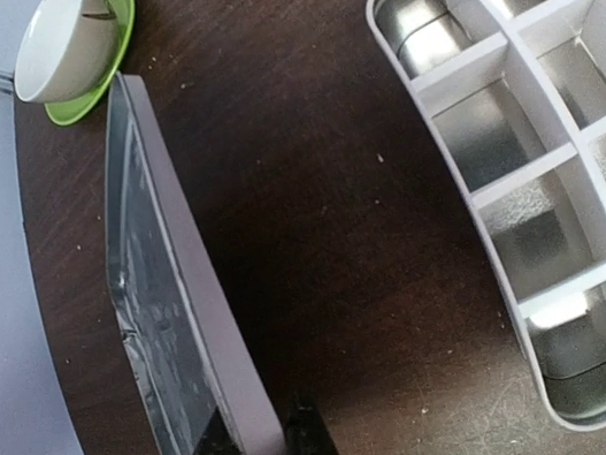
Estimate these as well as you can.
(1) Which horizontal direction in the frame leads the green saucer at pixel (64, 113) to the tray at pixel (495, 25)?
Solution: right
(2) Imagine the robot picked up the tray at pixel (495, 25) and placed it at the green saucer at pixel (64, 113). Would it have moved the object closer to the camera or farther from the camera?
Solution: farther
